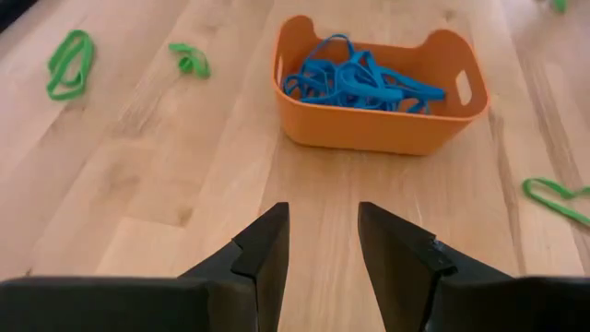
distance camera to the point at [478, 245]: 214 mm
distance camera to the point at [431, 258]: 65 mm
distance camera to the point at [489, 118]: 278 mm
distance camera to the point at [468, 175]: 244 mm
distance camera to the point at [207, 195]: 222 mm
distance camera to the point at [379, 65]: 273 mm
